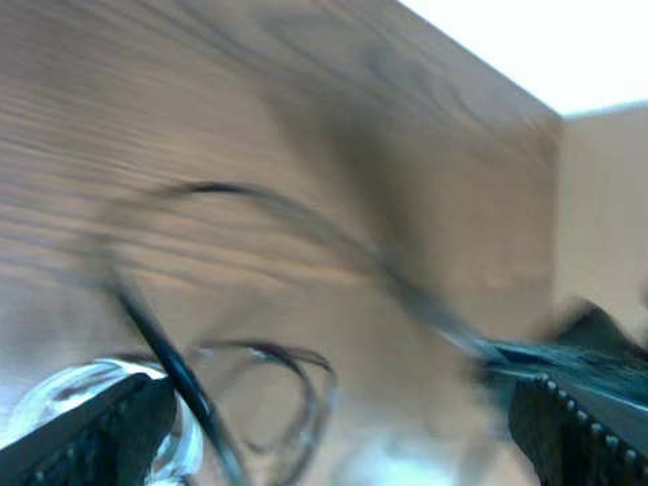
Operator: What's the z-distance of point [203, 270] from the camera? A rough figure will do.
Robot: 38cm
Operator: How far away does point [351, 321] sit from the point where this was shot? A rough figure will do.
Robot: 49cm
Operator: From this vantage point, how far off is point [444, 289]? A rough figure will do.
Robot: 61cm
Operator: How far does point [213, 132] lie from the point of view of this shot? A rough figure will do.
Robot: 38cm
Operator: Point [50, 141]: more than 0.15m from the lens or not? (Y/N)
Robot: Y
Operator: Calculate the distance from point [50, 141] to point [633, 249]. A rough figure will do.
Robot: 87cm
